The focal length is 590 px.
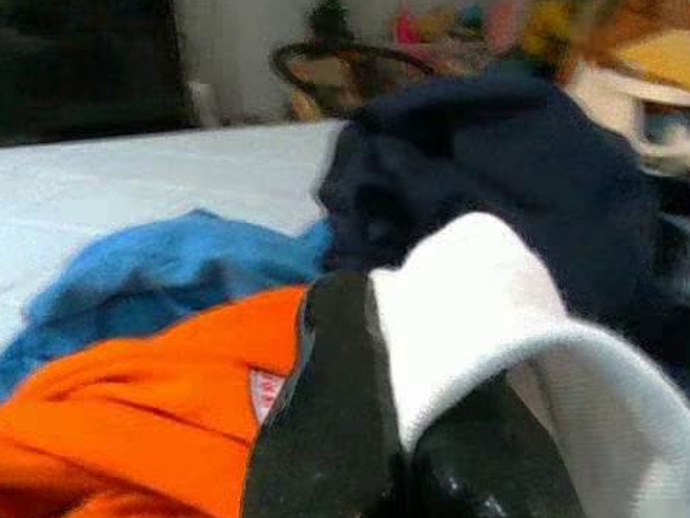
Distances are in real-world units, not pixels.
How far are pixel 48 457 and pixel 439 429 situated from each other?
0.13 meters

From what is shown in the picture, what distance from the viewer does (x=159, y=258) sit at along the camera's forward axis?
0.823 feet

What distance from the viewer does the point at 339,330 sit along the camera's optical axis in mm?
71

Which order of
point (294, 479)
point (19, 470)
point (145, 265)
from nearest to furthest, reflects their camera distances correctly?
point (294, 479) → point (19, 470) → point (145, 265)

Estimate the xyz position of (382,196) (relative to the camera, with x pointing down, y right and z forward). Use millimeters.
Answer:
(-29, 17, 268)

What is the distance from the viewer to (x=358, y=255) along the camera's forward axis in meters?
0.27

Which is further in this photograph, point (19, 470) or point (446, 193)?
point (446, 193)

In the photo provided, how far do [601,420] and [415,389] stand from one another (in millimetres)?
23

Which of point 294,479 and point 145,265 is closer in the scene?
point 294,479

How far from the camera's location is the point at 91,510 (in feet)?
0.48

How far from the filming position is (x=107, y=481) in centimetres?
14.9

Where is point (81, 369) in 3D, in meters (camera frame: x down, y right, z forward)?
(0.033, -0.078, 0.174)

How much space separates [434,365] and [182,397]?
0.375 ft

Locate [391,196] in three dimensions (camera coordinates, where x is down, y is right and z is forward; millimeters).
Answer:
(-28, 21, 266)

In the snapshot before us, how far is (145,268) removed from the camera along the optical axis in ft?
0.81

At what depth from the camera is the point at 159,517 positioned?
0.15 meters

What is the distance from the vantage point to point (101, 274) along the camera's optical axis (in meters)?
0.24

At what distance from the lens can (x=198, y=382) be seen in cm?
16.5

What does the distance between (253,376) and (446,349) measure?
111mm

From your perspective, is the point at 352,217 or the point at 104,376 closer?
the point at 104,376

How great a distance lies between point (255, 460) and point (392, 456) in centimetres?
1.4

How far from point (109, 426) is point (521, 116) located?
0.20 metres

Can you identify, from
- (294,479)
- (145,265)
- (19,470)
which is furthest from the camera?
(145,265)
